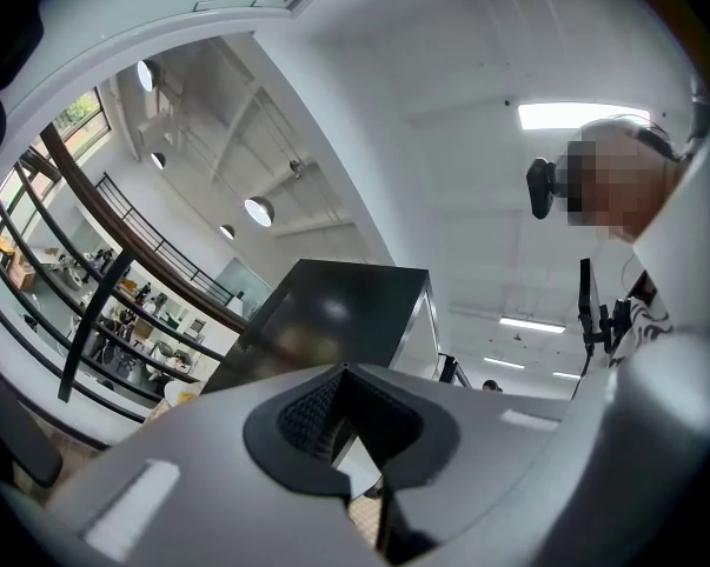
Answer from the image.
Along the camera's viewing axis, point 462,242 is 282 centimeters out.
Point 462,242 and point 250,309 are 678 centimeters apart.
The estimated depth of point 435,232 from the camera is 273 centimeters.
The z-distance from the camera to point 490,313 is 372 centimeters.
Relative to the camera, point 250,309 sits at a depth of 596 centimeters.
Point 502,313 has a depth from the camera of 356 centimeters.
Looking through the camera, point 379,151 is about 141 centimeters away.
